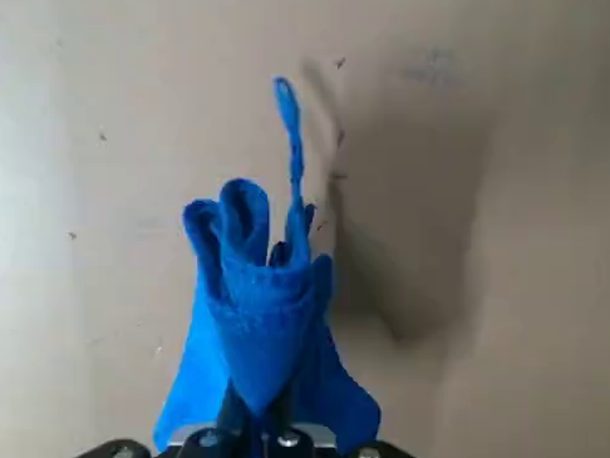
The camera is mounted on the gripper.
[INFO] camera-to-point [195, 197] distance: 0.25 meters
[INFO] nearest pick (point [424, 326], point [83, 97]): point [83, 97]
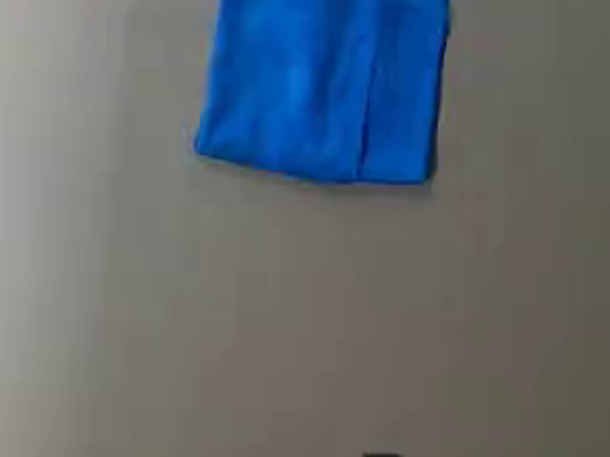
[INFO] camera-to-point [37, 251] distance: 0.60 meters
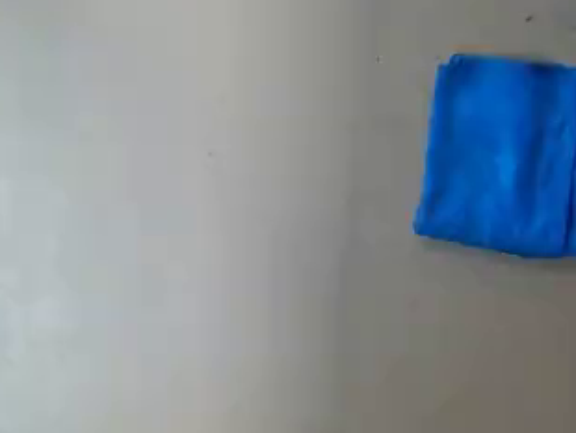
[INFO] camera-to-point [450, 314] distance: 0.58 meters
